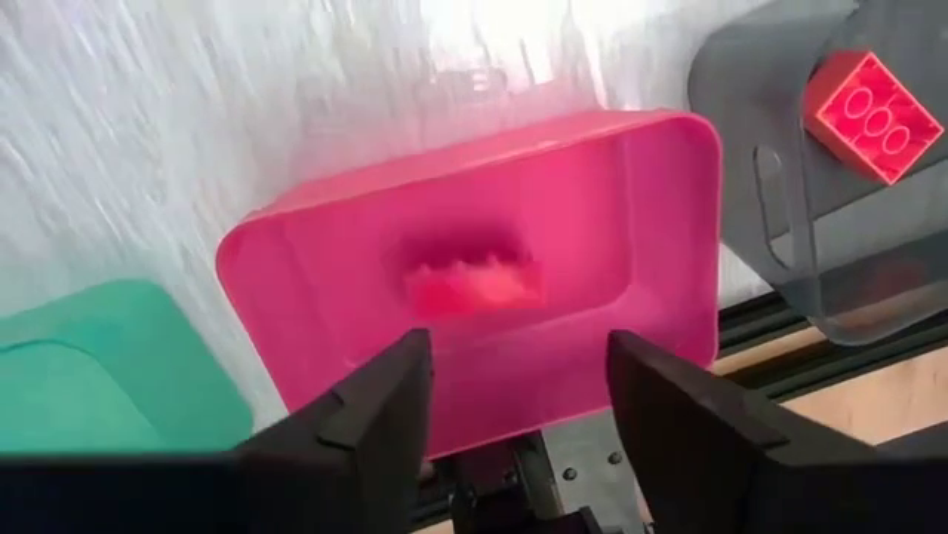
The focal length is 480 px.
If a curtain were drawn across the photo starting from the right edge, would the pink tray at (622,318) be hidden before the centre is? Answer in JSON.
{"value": "yes"}

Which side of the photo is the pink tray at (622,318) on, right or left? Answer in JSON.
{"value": "right"}

